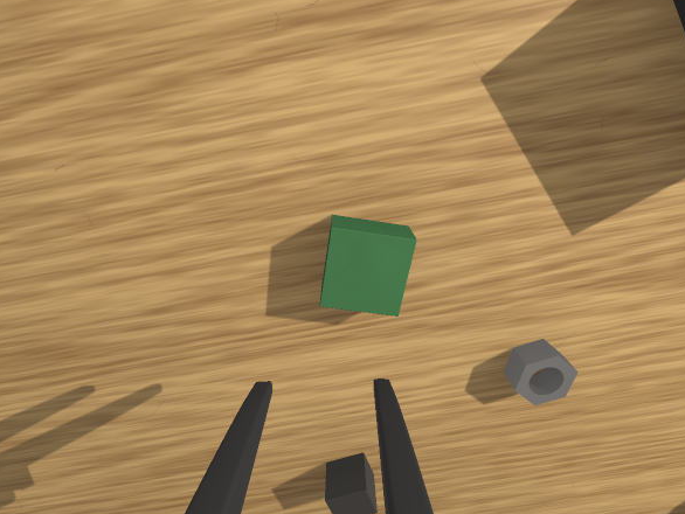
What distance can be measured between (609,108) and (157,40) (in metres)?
0.207

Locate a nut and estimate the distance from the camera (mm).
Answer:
[544,380], 222 mm

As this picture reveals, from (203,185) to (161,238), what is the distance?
3.8 cm

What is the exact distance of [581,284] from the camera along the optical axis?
20.5 centimetres

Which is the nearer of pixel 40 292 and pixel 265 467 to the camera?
pixel 40 292

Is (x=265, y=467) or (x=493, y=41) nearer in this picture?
(x=493, y=41)

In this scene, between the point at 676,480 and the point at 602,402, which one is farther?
the point at 676,480

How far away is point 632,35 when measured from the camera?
16.0 centimetres

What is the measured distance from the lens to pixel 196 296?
0.676 ft

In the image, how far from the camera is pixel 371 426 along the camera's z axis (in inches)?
9.58

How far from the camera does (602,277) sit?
0.204m

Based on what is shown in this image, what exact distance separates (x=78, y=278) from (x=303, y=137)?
144 mm

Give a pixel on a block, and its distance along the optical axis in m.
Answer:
(366, 265), 0.175 m

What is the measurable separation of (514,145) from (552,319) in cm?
10.7

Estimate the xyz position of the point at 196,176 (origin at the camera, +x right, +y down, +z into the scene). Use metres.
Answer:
(-0.071, -0.039, 0.182)

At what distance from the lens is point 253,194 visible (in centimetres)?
18.5

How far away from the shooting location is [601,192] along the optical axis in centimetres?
18.6

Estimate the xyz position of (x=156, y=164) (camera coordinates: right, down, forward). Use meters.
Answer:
(-0.090, -0.045, 0.180)

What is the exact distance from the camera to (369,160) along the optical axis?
0.589 ft
